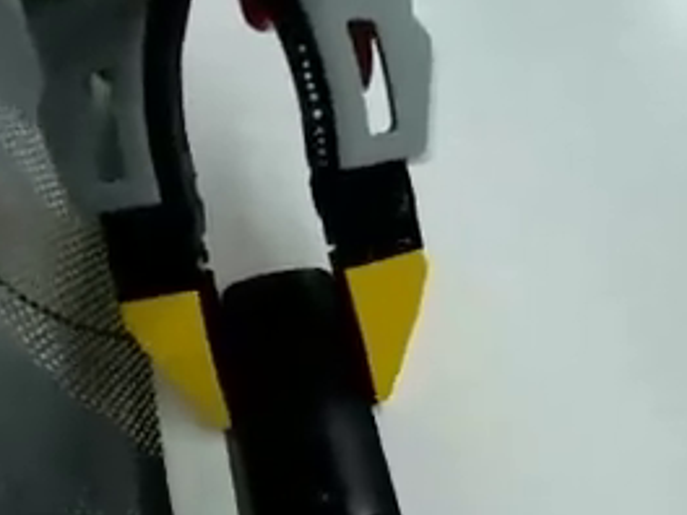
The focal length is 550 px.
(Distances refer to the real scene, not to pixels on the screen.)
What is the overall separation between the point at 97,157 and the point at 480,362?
125 mm

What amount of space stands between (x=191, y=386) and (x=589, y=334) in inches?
5.09

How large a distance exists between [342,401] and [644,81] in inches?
10.20

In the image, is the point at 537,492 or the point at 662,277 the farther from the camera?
the point at 662,277

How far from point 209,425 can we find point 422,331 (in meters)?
0.074

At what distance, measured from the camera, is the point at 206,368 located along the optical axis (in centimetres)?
13.3

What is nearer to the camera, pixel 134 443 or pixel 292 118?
pixel 134 443

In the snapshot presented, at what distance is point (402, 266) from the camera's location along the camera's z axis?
131 millimetres

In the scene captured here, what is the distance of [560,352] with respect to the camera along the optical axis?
0.552 feet

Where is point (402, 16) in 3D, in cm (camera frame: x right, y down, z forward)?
(1.3, -5.5, 11.5)

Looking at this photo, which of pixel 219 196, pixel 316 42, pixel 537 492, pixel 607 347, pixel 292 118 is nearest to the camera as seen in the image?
pixel 316 42

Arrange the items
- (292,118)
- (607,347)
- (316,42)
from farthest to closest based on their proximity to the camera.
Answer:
(292,118) → (607,347) → (316,42)

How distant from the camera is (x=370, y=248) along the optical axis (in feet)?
0.425

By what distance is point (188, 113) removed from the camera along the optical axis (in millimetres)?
248

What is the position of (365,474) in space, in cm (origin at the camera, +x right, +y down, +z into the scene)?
(0.5, 5.4, 12.9)

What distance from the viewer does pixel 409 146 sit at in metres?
0.124

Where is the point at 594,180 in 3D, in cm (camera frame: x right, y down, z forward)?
(10.7, -3.6, 21.8)

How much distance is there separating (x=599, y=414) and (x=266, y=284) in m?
0.112

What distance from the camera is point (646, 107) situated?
0.834 ft

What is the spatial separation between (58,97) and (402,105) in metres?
0.078

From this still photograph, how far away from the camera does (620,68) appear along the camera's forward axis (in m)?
0.277

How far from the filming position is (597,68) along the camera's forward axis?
0.275m

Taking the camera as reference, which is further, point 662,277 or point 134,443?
point 662,277
